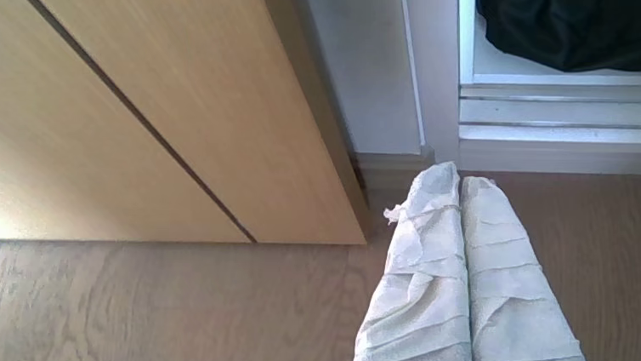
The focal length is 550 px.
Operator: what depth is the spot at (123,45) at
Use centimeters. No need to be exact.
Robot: 43 centimeters.
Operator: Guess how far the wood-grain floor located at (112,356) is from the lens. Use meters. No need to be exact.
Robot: 0.78 meters.
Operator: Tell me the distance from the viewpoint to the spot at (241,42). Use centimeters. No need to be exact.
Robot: 41 centimeters.
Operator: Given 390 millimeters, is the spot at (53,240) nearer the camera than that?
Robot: Nope.
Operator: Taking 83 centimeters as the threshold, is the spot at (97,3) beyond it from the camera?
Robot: Nope.
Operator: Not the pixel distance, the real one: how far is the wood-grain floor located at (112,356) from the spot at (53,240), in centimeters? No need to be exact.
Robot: 22 centimeters.
